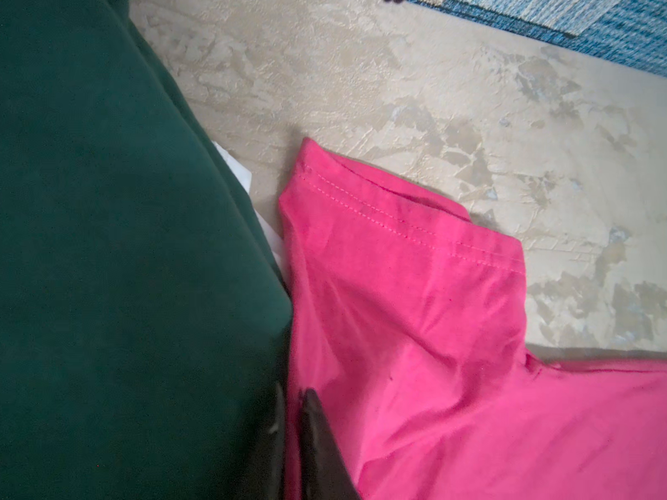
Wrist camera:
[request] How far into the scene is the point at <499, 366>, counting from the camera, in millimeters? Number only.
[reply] 175
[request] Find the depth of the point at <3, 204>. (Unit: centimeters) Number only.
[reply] 6.0
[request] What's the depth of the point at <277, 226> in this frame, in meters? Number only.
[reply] 0.151
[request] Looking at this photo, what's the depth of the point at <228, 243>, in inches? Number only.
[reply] 3.3
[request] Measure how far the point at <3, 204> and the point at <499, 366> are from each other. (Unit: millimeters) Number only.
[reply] 223
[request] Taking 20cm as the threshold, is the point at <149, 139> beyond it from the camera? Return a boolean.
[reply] False
